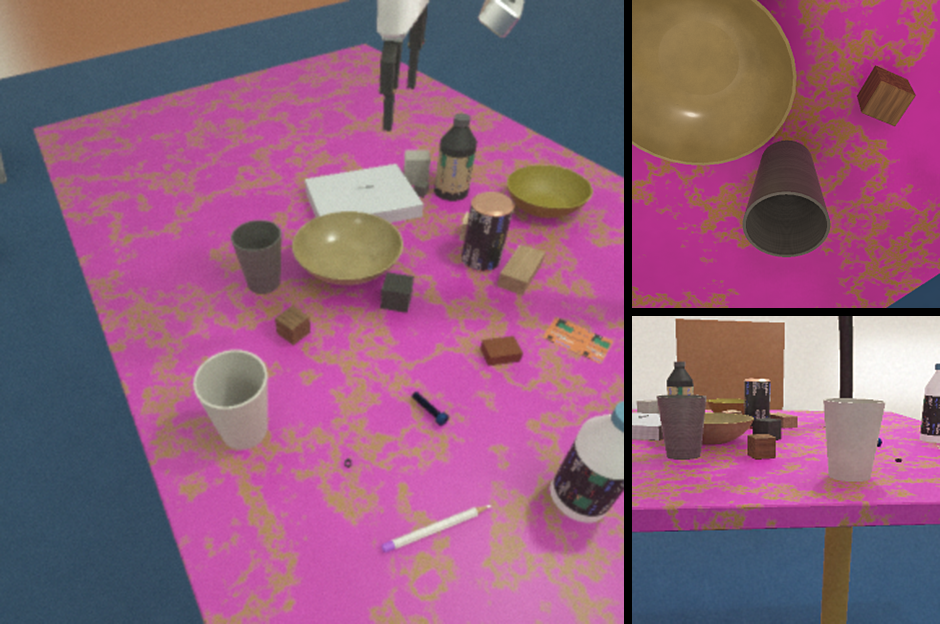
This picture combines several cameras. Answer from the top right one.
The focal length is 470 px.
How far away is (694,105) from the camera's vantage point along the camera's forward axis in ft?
1.576

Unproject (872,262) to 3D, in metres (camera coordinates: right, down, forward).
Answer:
(0.113, 0.141, 0.618)

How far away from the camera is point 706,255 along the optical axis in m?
0.612

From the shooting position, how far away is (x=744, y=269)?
62.6 cm

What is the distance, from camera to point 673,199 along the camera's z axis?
559 mm

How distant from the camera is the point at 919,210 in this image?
22.35 inches

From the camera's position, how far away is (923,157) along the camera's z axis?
523 mm

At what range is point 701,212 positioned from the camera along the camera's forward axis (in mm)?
570

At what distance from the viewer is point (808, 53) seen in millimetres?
453

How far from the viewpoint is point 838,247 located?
604 mm
